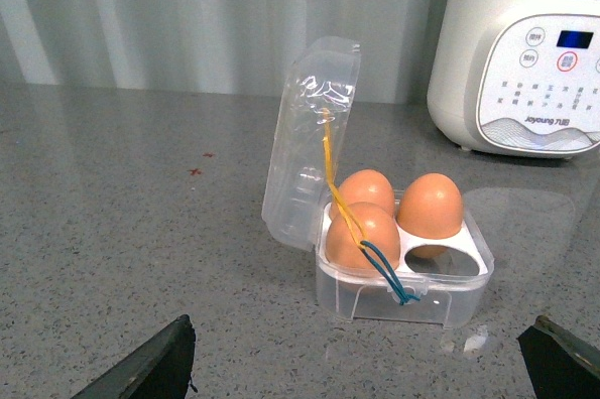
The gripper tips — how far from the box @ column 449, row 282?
0.125 metres
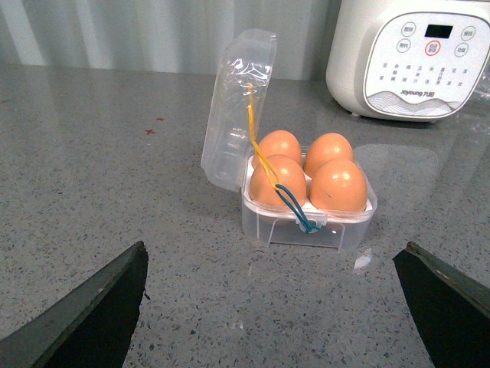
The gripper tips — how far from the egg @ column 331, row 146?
0.176 metres
